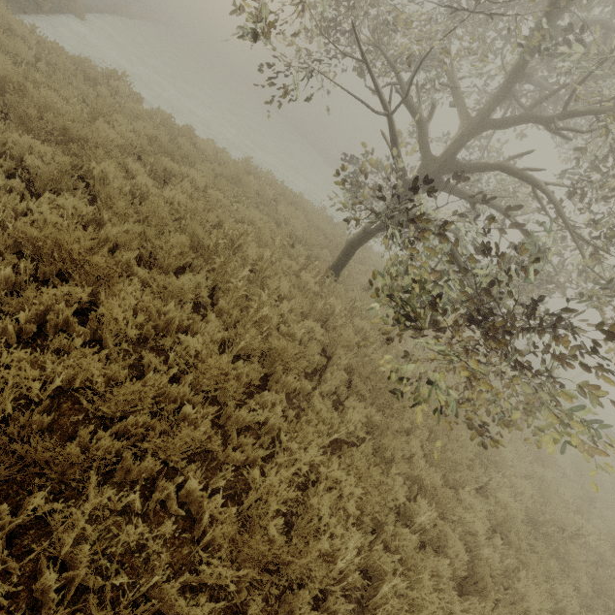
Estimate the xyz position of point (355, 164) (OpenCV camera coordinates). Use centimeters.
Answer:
(172, -514, 1115)

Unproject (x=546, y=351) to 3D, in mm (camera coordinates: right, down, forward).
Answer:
(3065, 565, 3981)

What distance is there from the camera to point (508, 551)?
199 inches

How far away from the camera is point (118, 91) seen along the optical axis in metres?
9.68

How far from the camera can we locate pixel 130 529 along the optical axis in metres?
2.54

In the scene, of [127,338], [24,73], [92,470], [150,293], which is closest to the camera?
[92,470]

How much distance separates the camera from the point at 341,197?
30.8 meters

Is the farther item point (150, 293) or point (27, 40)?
point (27, 40)

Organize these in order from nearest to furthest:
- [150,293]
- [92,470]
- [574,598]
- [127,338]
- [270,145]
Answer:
1. [92,470]
2. [127,338]
3. [150,293]
4. [574,598]
5. [270,145]

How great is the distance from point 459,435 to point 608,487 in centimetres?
843

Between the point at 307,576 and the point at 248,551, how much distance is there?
0.94 metres

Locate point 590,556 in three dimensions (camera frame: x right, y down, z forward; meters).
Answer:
(6.12, 5.38, 6.72)

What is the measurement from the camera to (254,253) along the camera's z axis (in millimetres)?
6976

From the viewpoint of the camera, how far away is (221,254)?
595cm

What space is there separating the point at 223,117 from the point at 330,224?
14.8m

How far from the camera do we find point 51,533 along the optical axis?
7.78ft

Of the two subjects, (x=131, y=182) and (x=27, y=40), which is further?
(x=27, y=40)

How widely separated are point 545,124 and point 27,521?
942 cm

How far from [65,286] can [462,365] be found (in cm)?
518

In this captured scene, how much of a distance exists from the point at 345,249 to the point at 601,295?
6.61 meters

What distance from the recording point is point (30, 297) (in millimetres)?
3243

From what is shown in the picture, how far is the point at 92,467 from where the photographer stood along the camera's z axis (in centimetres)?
282

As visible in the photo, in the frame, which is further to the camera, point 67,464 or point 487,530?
point 487,530
